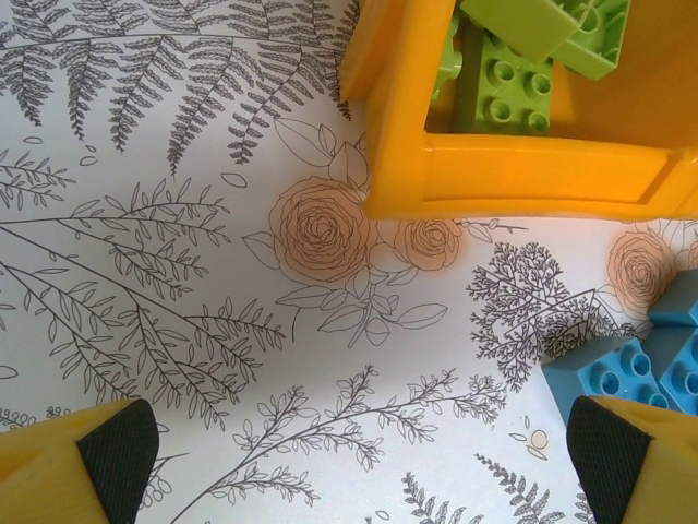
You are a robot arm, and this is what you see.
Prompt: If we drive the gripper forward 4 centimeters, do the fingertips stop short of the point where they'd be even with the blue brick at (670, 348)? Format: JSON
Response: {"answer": true}

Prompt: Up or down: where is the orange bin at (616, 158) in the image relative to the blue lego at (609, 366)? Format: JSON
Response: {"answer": "up"}

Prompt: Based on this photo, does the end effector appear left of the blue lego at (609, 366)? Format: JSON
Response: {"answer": true}

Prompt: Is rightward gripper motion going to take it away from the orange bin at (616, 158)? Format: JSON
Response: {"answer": false}

